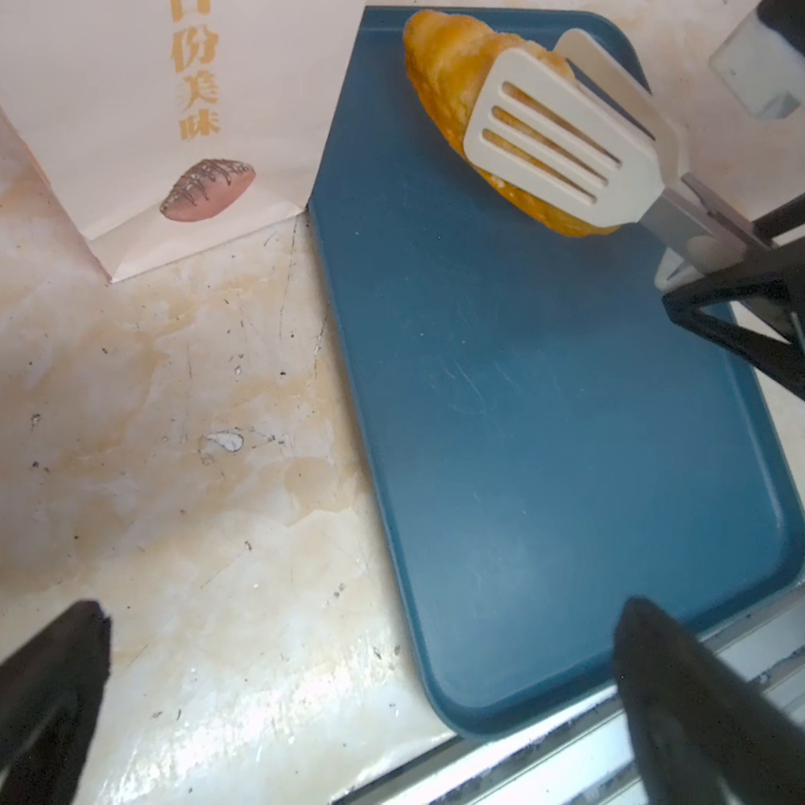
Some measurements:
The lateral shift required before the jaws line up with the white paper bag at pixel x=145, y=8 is 2.1 inches left.
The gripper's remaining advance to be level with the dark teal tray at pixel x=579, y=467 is 6.8 inches.
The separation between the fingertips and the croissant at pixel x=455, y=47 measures 9.7 inches.
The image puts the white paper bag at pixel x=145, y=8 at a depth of 5.3 inches.
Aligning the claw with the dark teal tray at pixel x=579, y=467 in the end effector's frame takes 5.0 inches right and 4.3 inches down.
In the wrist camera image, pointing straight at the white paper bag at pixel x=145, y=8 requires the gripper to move up.
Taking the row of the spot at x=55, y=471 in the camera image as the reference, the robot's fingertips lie below it.
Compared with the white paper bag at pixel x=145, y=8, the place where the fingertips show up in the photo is lower.
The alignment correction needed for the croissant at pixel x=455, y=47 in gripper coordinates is 1.9 inches right and 3.5 inches up.
